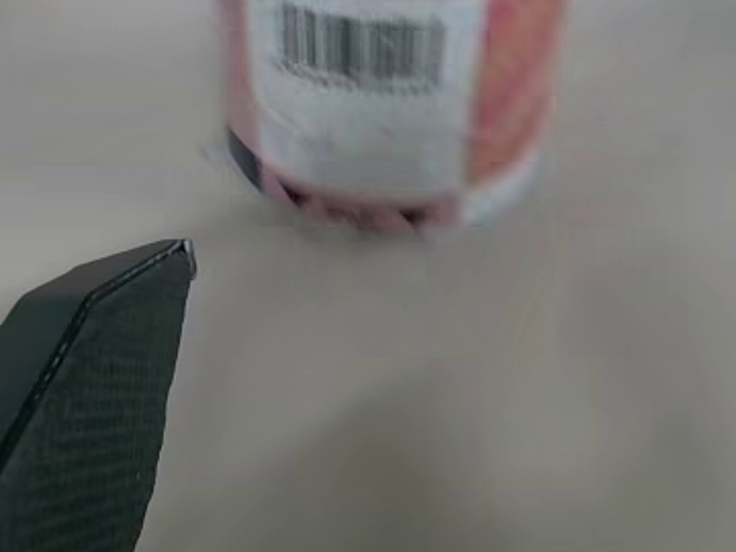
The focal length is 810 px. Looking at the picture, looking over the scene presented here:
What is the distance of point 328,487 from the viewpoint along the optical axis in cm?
12.2

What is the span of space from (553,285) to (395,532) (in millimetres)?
57

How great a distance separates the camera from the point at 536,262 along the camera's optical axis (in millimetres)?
155

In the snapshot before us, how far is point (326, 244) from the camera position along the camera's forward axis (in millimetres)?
159

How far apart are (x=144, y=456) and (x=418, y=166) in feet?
0.250

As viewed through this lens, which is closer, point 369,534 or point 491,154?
point 369,534

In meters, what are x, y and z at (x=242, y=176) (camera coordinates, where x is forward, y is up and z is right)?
(0.174, 0.021, -0.027)

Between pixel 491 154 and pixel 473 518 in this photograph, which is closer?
pixel 473 518

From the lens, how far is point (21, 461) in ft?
0.210

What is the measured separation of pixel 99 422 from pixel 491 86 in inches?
3.48

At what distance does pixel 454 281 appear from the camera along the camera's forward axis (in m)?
0.153

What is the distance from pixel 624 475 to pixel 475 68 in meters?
0.068

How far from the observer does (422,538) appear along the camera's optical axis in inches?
4.64

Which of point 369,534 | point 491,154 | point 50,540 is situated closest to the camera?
point 50,540

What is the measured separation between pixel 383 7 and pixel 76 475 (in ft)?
0.263

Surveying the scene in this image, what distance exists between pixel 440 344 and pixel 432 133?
0.037 metres

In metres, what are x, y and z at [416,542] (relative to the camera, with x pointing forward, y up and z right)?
(0.117, -0.037, 0.007)

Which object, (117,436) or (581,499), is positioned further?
(581,499)

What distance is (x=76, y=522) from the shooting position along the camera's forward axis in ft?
0.236

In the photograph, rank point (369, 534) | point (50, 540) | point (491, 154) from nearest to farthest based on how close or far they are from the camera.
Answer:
1. point (50, 540)
2. point (369, 534)
3. point (491, 154)

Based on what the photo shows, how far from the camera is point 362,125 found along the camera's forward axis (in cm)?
13.8

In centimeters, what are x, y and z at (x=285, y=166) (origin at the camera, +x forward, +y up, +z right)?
(15.0, 2.1, -1.5)

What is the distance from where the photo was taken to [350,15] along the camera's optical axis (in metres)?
0.122
